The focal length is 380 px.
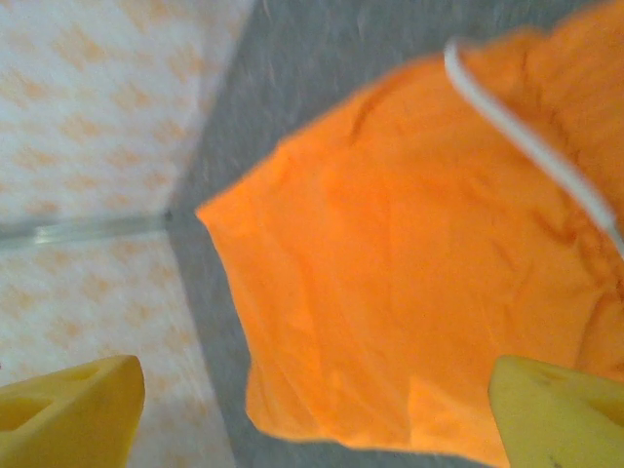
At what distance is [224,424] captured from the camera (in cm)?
69.2

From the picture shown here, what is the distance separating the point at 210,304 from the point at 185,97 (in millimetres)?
344

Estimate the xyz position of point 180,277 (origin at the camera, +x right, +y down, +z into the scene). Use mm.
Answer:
(-293, 101, 825)

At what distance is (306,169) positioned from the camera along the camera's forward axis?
12.18 inches

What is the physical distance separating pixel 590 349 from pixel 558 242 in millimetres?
45

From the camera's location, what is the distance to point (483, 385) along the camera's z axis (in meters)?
0.192

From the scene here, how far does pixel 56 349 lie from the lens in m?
0.663

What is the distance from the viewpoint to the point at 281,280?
1.299ft

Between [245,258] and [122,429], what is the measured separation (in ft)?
1.273

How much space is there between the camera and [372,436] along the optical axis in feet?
0.953

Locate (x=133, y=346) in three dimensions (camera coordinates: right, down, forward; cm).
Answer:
(-34.9, 22.1, 72.3)

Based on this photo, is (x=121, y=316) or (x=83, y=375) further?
(x=121, y=316)

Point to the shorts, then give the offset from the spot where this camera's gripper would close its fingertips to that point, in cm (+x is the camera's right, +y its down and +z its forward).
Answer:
(409, 274), offset (5.9, -0.8, 14.8)

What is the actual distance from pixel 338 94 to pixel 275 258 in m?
0.178

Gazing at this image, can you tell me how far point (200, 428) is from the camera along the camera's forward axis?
28.06 inches

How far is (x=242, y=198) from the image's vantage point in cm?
44.5

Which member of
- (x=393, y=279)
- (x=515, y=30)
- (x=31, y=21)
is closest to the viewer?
(x=515, y=30)

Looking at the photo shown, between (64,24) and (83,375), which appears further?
(64,24)
